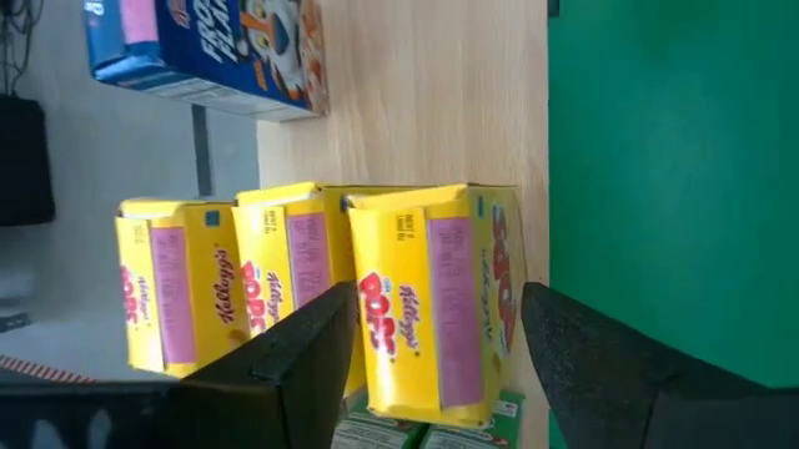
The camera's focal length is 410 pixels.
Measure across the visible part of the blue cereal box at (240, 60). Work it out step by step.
True size ≈ 12.5 cm
Edges: (90, 60), (323, 60)
Size in the image = 323 − 90 = 233 px
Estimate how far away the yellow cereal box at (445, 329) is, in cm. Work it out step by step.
True size ≈ 6.9 cm
Edges: (431, 188), (456, 424)
Size in the image = √((456 − 431)² + (424 − 188)²) = 237 px
Depth = focal length × true size / size in the image = 410 × 6.9 / 237 = 11.9 cm
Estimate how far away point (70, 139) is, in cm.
191.3
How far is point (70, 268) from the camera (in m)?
2.02
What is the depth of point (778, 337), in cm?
30.4
